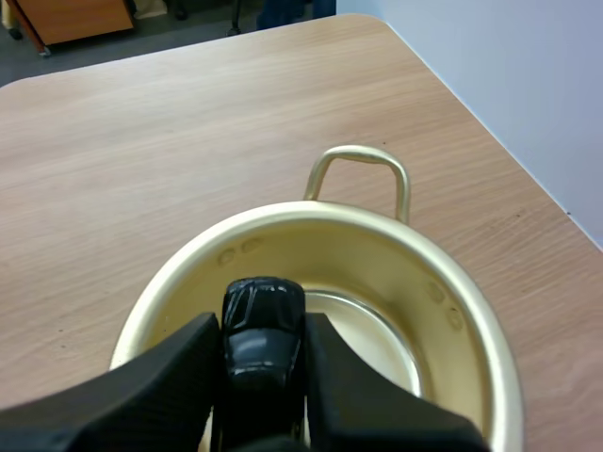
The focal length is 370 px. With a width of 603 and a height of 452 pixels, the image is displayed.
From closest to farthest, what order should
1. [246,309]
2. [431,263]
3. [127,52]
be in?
1. [246,309]
2. [431,263]
3. [127,52]

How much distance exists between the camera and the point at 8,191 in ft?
0.978

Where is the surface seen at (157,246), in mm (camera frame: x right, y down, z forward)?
(-106, 12, 264)

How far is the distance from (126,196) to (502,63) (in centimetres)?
31.7

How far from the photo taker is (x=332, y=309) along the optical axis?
226 millimetres

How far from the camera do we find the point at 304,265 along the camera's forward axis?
8.47 inches

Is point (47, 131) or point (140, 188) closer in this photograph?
point (140, 188)

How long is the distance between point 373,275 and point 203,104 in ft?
0.818

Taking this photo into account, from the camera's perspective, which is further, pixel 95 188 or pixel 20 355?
pixel 95 188

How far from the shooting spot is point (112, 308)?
0.238 metres

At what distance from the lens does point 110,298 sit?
24.2 cm

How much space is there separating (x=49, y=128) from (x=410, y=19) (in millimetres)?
379

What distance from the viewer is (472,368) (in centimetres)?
15.6

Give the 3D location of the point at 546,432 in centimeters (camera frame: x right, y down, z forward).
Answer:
(12.8, 10.7, 19.1)

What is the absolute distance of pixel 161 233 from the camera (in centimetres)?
27.1

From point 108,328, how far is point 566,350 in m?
0.280

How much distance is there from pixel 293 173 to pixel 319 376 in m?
0.238

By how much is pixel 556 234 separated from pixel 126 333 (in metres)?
0.279

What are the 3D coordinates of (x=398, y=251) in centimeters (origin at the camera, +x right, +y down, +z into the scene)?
(4.7, 1.1, 18.4)

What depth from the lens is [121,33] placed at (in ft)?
5.642

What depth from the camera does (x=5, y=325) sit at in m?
0.233

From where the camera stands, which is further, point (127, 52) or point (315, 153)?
point (127, 52)

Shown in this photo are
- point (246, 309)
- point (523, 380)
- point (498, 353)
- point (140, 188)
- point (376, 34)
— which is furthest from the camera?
point (376, 34)
